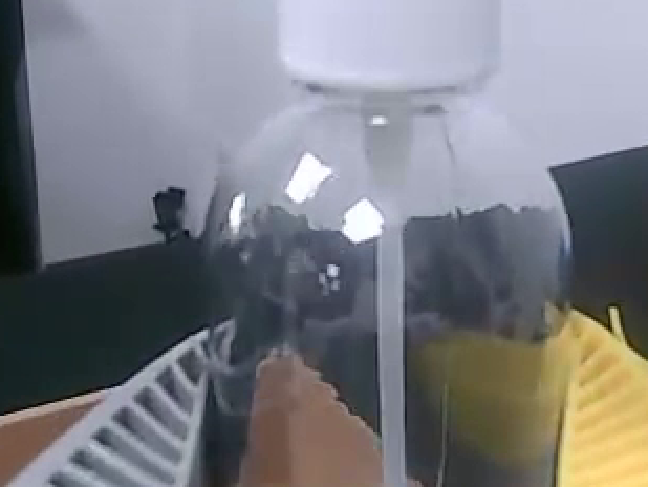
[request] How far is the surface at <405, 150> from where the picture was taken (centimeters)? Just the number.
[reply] 9.5
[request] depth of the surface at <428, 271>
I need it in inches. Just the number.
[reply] 3.8
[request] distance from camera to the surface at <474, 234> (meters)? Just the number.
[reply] 0.096
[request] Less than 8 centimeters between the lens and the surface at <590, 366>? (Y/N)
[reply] N
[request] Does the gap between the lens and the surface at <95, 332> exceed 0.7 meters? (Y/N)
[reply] N
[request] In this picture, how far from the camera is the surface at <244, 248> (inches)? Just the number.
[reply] 4.1
